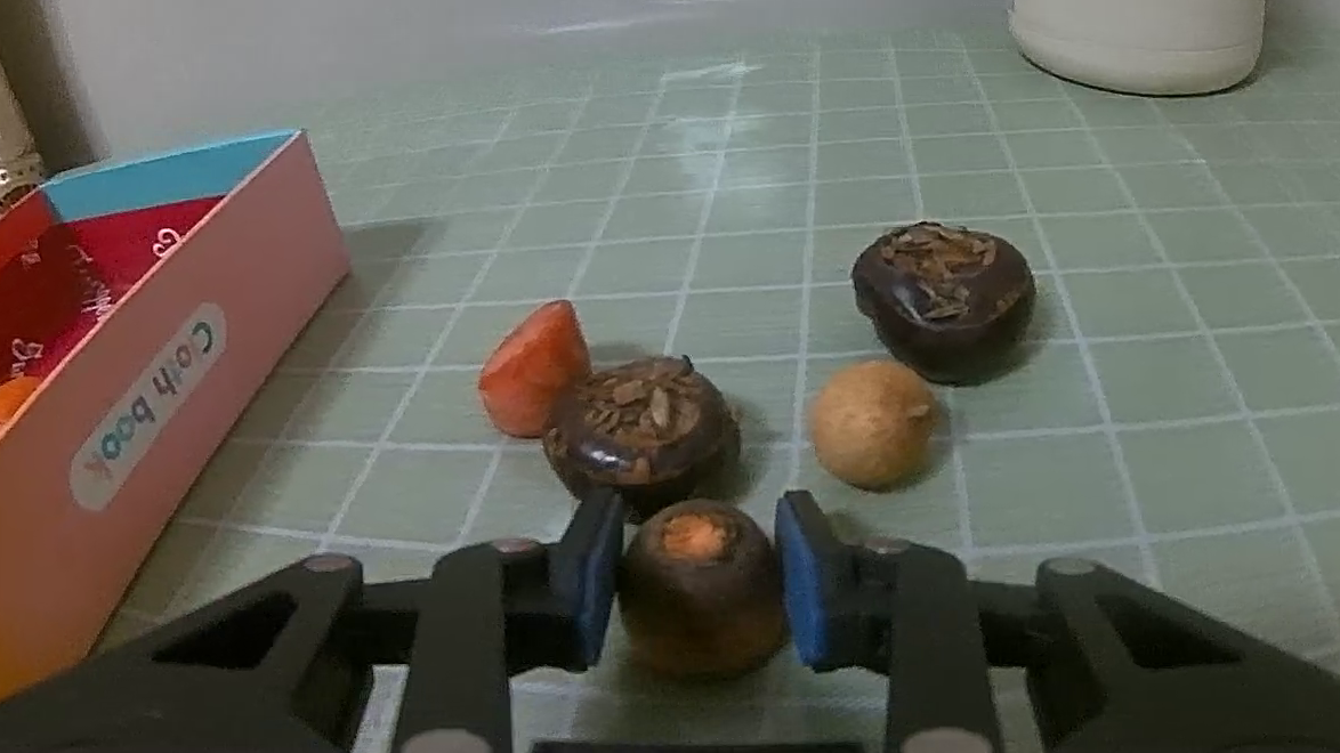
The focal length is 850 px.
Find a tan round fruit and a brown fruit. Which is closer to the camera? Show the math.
Tan round fruit: at (876, 411), depth ≈ 16.8 cm
Brown fruit: at (697, 576), depth ≈ 12.3 cm
Depths: 12.3 < 16.8
Closer to the camera: brown fruit
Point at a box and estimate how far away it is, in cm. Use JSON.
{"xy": [146, 288], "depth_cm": 19.7}
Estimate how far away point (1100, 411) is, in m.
0.187
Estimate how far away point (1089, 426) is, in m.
0.183
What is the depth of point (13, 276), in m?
0.288
